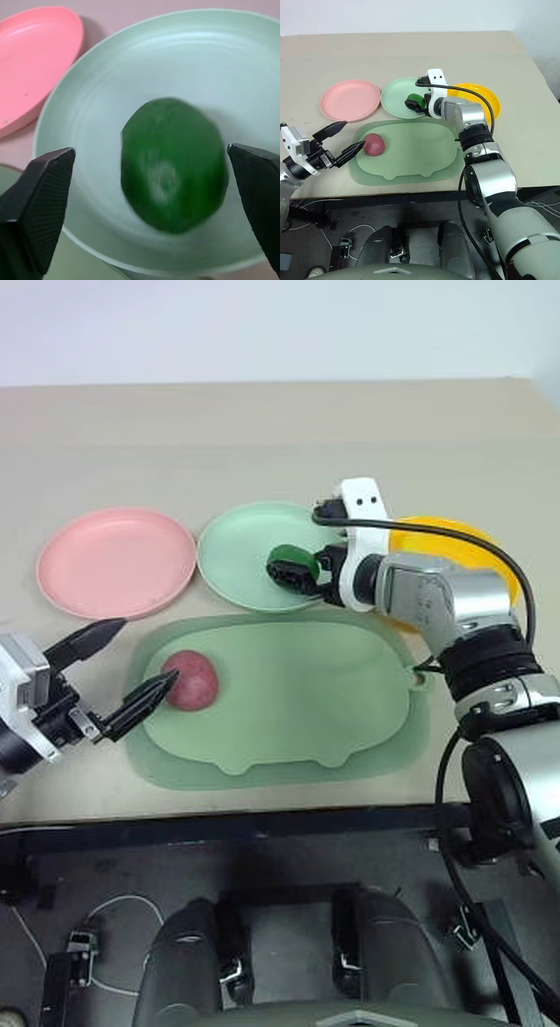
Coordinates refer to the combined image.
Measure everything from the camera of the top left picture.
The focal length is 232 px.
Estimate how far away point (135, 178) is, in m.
0.105
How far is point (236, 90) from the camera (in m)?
0.160
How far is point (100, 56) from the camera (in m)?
0.205
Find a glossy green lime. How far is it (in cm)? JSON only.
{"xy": [174, 163], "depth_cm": 9.7}
